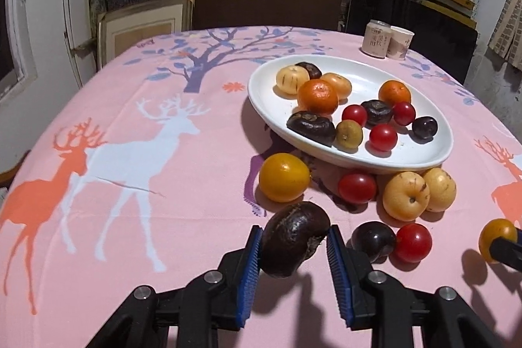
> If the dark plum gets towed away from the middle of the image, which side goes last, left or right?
left
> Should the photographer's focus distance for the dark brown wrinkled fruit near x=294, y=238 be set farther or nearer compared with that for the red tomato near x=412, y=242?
nearer
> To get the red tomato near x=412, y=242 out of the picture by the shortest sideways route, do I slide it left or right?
right
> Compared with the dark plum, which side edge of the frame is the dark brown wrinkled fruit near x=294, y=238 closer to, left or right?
left
